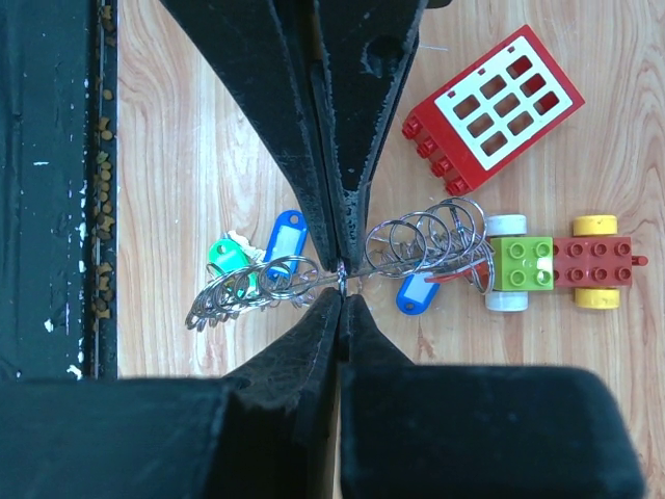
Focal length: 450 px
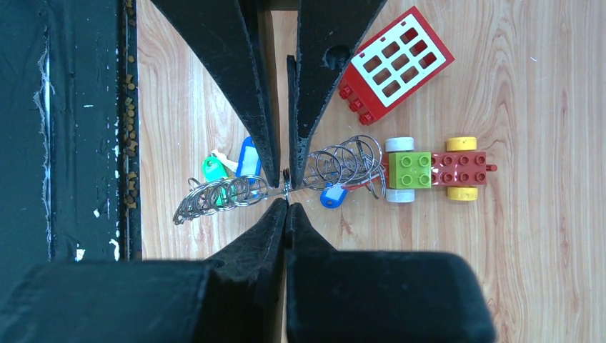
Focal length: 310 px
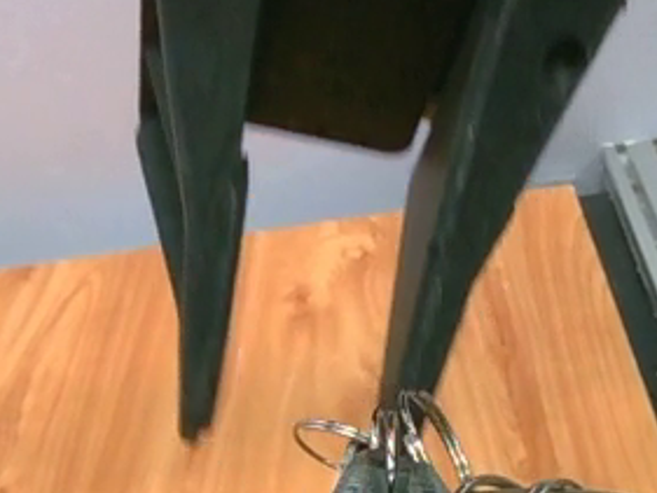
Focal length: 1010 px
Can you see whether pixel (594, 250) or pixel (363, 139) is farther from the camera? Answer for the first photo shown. The more distant is pixel (594, 250).
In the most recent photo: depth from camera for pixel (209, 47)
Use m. Depth: 0.168 metres.
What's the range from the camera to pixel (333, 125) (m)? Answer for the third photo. Its depth is about 0.221 metres.
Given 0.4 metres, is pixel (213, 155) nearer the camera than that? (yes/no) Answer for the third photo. Yes
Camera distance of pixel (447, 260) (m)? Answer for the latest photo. It's roughly 0.179 metres from the lens.
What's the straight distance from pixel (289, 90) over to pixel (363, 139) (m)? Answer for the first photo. About 0.019 metres, straight-line.
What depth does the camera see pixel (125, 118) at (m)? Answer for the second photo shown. Somewhere near 0.306 metres.
